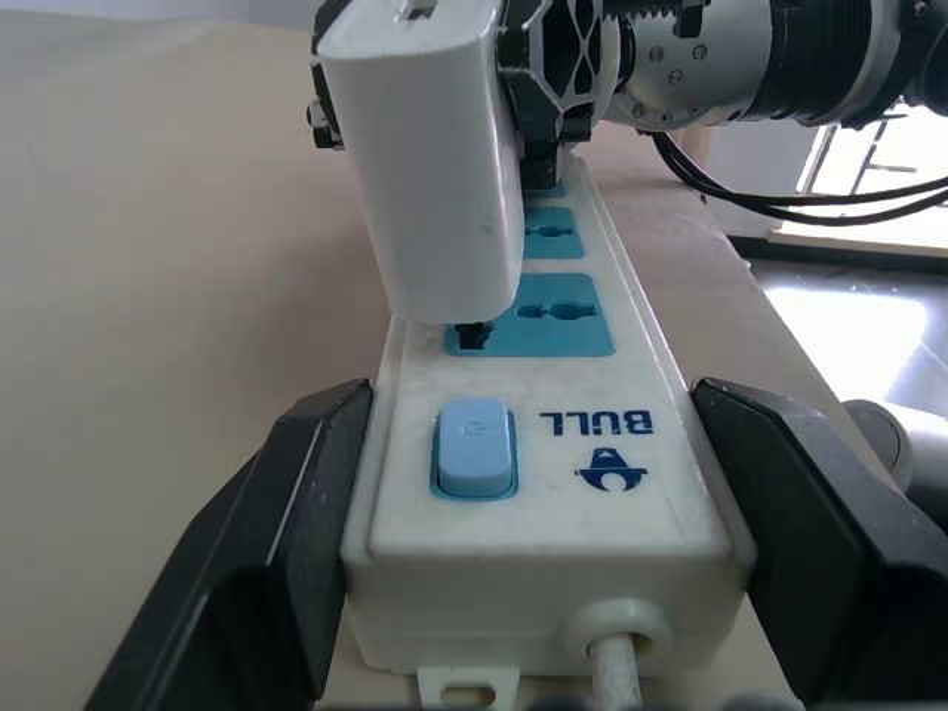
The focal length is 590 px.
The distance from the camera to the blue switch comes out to nine centimetres.
